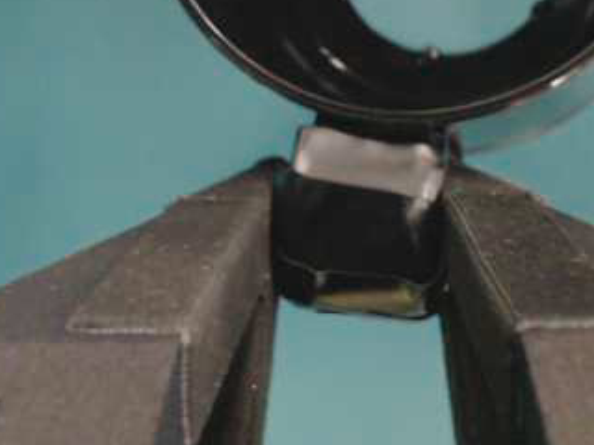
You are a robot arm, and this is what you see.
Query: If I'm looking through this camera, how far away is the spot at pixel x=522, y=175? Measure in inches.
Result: 9.3 inches.
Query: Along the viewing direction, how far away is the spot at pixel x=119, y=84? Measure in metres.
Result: 0.250 metres.
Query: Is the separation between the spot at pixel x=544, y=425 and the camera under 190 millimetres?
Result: Yes.
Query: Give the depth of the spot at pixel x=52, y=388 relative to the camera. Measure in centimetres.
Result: 9.0 centimetres.
